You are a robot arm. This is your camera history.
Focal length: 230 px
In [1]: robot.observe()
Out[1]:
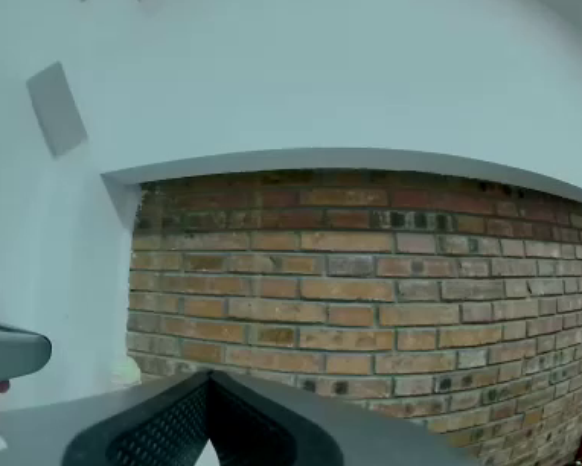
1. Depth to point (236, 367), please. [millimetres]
The range from the camera to point (236, 367) is 498 mm.
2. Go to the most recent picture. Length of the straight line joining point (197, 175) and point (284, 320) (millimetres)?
The segment joining point (197, 175) and point (284, 320) has a length of 428 mm.
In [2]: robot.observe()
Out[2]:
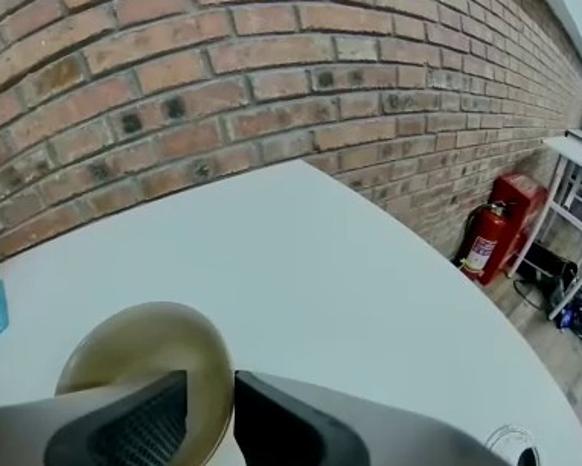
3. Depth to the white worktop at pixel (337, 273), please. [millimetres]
Along the camera's viewing axis, the white worktop at pixel (337, 273) is 245 mm out.
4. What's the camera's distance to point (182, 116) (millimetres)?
Seen from the camera, point (182, 116) lies at a depth of 345 mm.
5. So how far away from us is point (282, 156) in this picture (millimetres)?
The depth at point (282, 156) is 476 mm.
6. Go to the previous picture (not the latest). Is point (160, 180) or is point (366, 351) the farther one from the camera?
As for point (160, 180) and point (366, 351), the farther away is point (160, 180).
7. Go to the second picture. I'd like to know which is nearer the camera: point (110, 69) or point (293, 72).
For point (110, 69) versus point (293, 72), closer to the camera is point (110, 69).
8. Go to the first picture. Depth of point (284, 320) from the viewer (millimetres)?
The z-distance from the camera to point (284, 320) is 537 mm.
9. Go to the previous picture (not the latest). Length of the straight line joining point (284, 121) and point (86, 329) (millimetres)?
As the crow flies, point (284, 121) to point (86, 329) is 671 mm.
